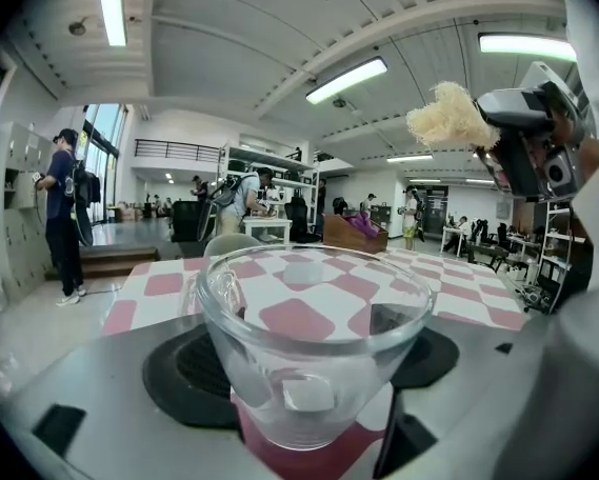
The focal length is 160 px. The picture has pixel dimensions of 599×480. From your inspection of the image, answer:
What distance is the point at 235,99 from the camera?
221.5 cm

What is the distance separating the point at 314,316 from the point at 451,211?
24.770 ft

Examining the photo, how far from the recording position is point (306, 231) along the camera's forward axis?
3.18 meters

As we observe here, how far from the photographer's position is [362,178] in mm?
5531

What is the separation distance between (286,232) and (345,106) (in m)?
2.57

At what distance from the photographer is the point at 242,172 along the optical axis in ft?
7.98

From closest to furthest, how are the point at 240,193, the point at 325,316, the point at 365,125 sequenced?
the point at 325,316 < the point at 240,193 < the point at 365,125

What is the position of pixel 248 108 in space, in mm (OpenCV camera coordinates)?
(-1042, -2573, 2523)

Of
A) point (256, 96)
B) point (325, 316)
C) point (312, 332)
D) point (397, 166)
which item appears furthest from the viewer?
point (397, 166)

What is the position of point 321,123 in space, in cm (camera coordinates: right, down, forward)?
(46.9, -261.9, 304.3)

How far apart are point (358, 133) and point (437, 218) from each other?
4972mm

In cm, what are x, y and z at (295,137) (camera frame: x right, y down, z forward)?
(-12.7, -244.8, 337.4)

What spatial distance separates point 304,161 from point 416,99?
2.72m

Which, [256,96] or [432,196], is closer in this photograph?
[256,96]

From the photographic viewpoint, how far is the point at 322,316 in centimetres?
19.1

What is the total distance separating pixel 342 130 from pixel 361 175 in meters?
2.71

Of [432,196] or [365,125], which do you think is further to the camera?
[432,196]

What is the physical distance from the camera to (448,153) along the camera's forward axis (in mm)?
2982

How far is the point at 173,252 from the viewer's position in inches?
95.11

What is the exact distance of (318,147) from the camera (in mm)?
3920

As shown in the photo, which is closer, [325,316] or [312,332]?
[312,332]

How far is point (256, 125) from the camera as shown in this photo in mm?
2836

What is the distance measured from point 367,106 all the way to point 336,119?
785 millimetres
